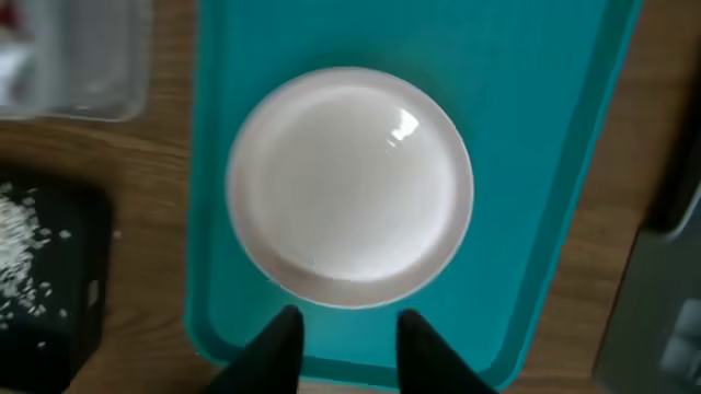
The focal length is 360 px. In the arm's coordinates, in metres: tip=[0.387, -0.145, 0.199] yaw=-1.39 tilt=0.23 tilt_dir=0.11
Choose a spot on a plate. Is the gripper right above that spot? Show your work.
Plate: pixel (351, 186)
Spot straight below the gripper: (347, 184)
Offset right in the picture ≈ 0.003 m
Offset up in the picture ≈ -0.002 m
Picture right, in the arm's axes = (cos(yaw), sin(yaw)) = (cos(-1.39), sin(-1.39)) = (0.180, -0.984)
Picture up, in the arm's axes = (-sin(yaw), cos(yaw)) = (0.984, 0.180)
Move = offset right · picture right + offset up · picture up = 0.003 · (0.180, -0.984) + (-0.002) · (0.984, 0.180) = (-0.001, -0.003) m
Goal = tip + move = (0.387, -0.145) + (-0.001, -0.003) = (0.386, -0.148) m
Length of the move = √((-0.001)² + (-0.003)²) = 0.003 m
Lined up (within 0.02 m)? 0.003 < 0.02, so yes
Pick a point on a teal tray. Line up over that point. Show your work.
Teal tray: pixel (548, 131)
Spot straight below the gripper: (347, 184)
Offset right in the picture ≈ 0.161 m
Offset up in the picture ≈ 0.044 m
Picture right, in the arm's axes = (cos(yaw), sin(yaw)) = (cos(-1.39), sin(-1.39)) = (0.180, -0.984)
Picture up, in the arm's axes = (-sin(yaw), cos(yaw)) = (0.984, 0.180)
Move = offset right · picture right + offset up · picture up = 0.161 · (0.180, -0.984) + 0.044 · (0.984, 0.180) = (0.072, -0.151) m
Goal = tip + move = (0.387, -0.145) + (0.072, -0.151) = (0.459, -0.296) m
Length of the move = √(0.072² + (-0.151)²) = 0.167 m
Already lined up (within 0.02 m)? 0.167 ≥ 0.02, so no
